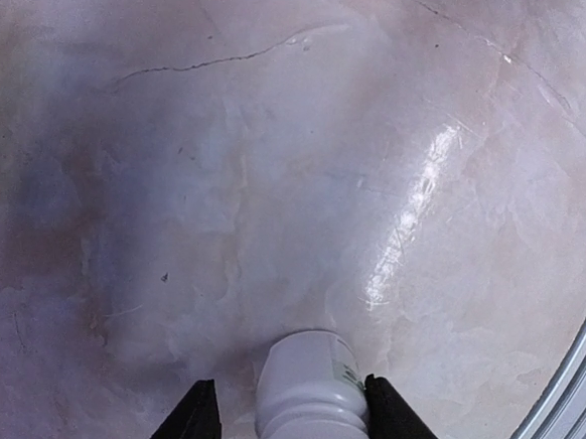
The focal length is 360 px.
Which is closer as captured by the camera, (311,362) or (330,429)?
(330,429)

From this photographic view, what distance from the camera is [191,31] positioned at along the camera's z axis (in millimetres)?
95

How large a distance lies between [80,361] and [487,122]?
0.543ft

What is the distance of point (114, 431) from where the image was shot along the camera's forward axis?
0.113 meters

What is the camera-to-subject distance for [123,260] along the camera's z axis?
10.4cm

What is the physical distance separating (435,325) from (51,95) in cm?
15.1

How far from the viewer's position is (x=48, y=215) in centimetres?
10.1

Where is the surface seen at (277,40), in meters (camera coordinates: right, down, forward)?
(-0.004, -0.053, 0.096)

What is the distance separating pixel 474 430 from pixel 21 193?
19.8 cm

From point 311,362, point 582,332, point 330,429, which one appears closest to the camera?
point 330,429

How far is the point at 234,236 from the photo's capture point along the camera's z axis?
0.340 ft

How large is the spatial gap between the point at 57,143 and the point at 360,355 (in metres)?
0.122

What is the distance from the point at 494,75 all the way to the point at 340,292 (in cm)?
8.8

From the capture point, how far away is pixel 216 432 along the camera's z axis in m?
0.090

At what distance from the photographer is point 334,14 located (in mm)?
95

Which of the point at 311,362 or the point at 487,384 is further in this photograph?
the point at 487,384

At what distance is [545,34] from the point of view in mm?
96

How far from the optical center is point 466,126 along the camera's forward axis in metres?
0.101

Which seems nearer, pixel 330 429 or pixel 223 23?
pixel 330 429

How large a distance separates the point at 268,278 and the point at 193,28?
80mm

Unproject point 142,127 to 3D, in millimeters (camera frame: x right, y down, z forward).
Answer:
(-45, -28, 98)

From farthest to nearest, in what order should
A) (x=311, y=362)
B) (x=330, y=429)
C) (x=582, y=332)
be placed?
(x=582, y=332) > (x=311, y=362) > (x=330, y=429)

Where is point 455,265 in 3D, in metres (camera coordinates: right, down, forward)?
(0.053, 0.015, 0.107)
